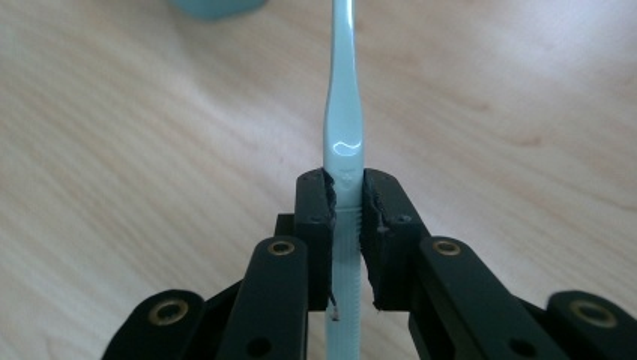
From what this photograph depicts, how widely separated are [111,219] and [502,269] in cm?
19.9

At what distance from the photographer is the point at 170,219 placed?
16.5 cm

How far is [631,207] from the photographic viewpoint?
176 mm

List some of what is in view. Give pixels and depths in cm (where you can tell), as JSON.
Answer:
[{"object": "toothbrush", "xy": [343, 113], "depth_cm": 9.5}, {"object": "mug", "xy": [218, 5]}]

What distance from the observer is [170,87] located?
0.603ft

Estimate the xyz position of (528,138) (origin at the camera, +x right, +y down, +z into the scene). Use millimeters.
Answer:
(119, -23, 184)

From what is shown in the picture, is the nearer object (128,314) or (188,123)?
(128,314)

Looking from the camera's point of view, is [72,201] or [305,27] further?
[305,27]

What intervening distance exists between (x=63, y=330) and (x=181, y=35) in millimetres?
166

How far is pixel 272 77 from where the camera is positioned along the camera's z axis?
0.616ft

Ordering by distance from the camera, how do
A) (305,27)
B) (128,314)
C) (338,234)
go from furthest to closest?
(305,27)
(128,314)
(338,234)

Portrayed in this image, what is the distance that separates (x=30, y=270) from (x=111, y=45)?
12.8 cm

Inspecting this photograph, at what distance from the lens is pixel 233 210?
0.546 ft

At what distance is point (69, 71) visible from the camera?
185mm

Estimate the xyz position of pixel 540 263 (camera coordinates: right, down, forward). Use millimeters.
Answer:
(114, 43, 166)

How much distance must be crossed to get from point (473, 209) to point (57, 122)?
229mm

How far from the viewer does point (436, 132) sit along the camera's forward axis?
18.3 cm

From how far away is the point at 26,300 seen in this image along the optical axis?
0.500 ft
